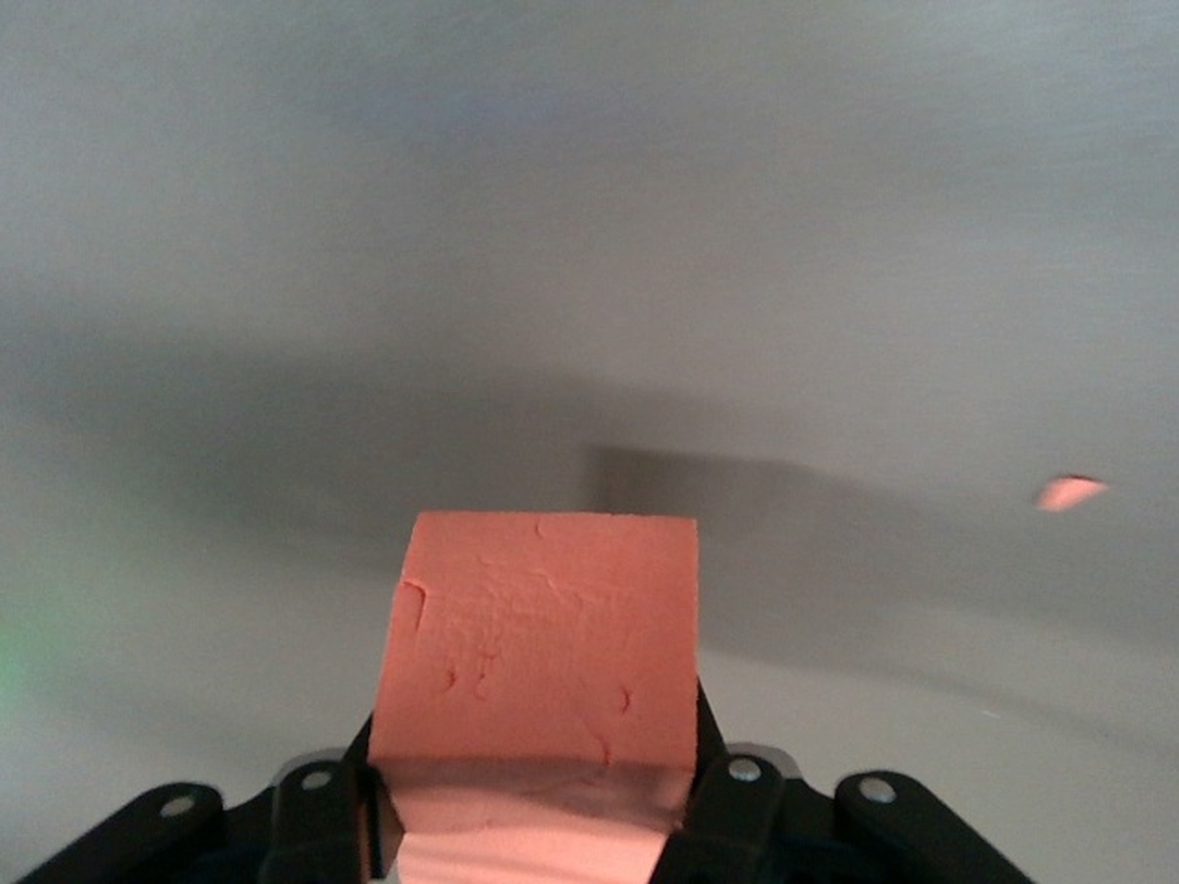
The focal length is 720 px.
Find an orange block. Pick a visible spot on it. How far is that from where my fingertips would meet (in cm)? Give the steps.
Where the fingertips would meet: pixel (547, 704), depth: about 16.4 cm
Orange block: pixel (535, 741), depth: about 12.8 cm
Forward = object depth - fingertip depth = 12.8 - 16.4 = -3.6 cm
Right of the fingertips: about 0.0 cm
Down from the fingertips: about -0.6 cm
Distance = sqrt(forward^2 + right^2 + down^2) = sqrt((-3.6)^2 + 0.0^2 + (-0.6)^2) = 3.6 cm
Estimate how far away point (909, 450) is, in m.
0.18
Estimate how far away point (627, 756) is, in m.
0.13
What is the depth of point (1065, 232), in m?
0.15
